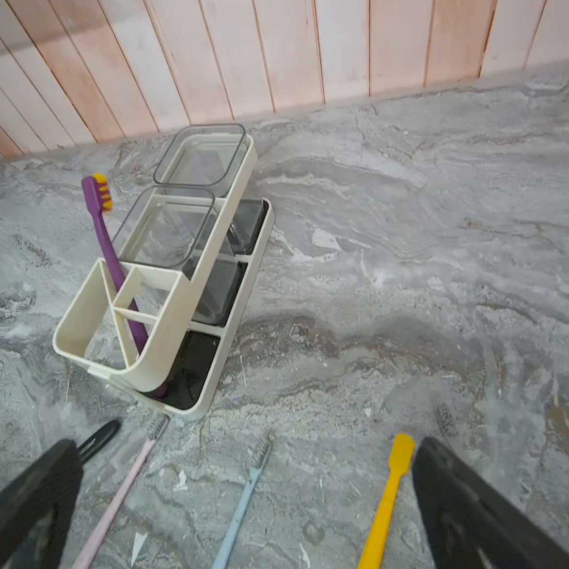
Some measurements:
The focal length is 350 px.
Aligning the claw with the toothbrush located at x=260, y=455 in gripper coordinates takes 0.7 cm right and 15.6 cm down.
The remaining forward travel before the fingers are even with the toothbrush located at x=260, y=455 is 11.5 cm.
